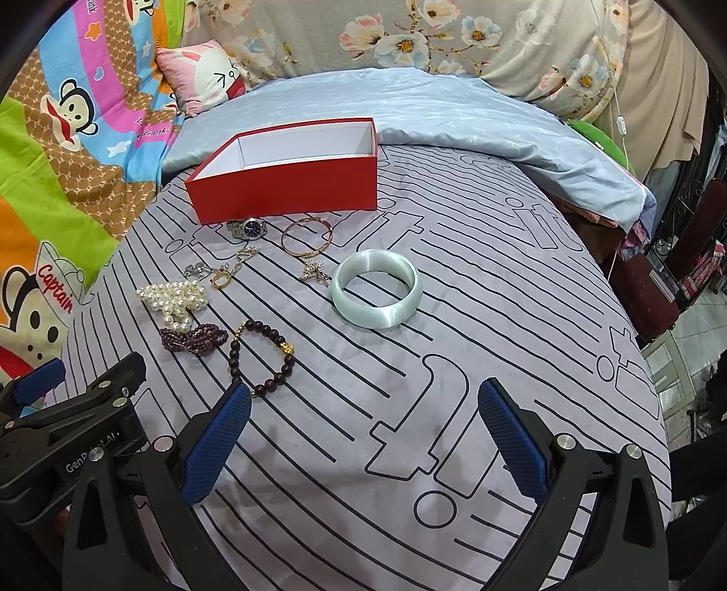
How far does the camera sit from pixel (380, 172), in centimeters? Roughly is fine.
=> 37 centimeters
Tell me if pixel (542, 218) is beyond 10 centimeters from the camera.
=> yes
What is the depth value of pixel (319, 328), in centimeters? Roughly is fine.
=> 22 centimeters
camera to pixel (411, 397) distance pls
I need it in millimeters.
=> 181 millimeters
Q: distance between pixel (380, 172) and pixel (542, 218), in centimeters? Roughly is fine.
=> 23 centimeters
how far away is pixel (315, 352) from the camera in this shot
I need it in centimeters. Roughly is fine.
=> 20 centimeters
